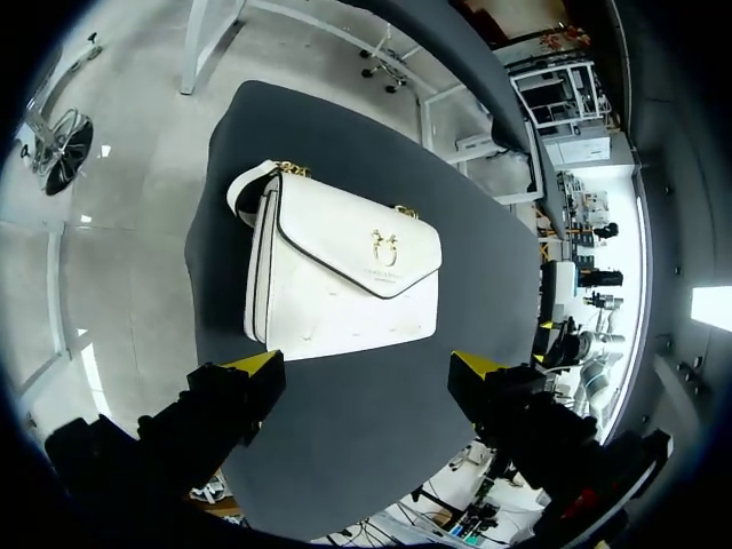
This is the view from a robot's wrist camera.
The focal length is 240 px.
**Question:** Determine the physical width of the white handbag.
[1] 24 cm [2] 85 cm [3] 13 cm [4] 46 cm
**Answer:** 3

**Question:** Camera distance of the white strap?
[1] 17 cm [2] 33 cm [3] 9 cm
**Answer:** 1

